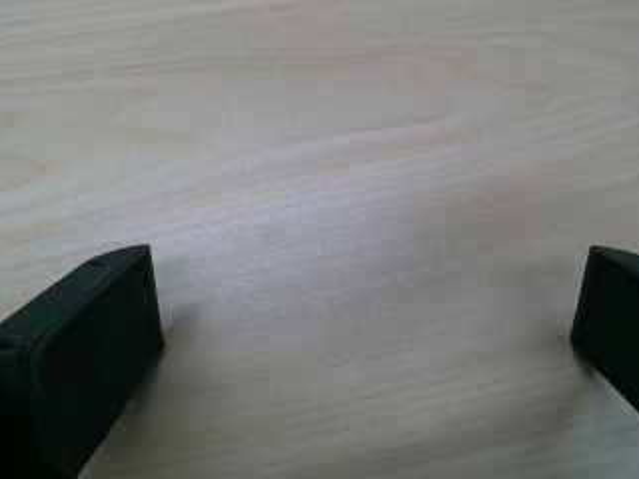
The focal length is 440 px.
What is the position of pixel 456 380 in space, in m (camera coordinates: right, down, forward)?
(0.031, 0.032, 0.099)

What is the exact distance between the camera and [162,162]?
0.124 m

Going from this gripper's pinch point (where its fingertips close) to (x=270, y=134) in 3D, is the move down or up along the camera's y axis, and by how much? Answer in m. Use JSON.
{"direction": "up", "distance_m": 0.038}

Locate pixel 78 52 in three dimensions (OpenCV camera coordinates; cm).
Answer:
(-7.9, -6.1, 14.2)

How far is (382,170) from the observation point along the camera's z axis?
12.1cm

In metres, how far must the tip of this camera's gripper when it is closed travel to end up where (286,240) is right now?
0.021

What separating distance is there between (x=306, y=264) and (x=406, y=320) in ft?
0.093

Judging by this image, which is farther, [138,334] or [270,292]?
[270,292]

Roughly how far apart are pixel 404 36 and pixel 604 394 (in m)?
0.118

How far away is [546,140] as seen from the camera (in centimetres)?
12.5

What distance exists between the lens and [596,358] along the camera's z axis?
0.092m

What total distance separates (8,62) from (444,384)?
6.42 inches

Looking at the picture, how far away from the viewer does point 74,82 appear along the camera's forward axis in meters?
0.137

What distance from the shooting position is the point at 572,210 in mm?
115

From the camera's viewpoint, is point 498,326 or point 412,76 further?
point 412,76

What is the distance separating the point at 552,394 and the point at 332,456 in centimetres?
5.1

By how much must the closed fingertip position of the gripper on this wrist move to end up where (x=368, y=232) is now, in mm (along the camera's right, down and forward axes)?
(2, -9, 0)

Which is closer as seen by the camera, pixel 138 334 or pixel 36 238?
pixel 138 334

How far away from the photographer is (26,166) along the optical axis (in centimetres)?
12.4

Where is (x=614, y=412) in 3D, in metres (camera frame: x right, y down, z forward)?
(0.066, 0.039, 0.095)

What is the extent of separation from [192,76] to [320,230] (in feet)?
0.221

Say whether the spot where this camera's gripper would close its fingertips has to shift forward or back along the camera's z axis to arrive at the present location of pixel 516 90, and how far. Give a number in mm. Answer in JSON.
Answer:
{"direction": "forward", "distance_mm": 19}

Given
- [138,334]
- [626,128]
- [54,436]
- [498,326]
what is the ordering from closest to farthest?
1. [54,436]
2. [138,334]
3. [498,326]
4. [626,128]

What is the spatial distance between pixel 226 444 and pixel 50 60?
0.430ft

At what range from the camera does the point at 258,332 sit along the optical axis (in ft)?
0.341

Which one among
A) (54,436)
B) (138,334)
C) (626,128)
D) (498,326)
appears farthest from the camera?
(626,128)

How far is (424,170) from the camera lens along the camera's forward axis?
0.398 ft
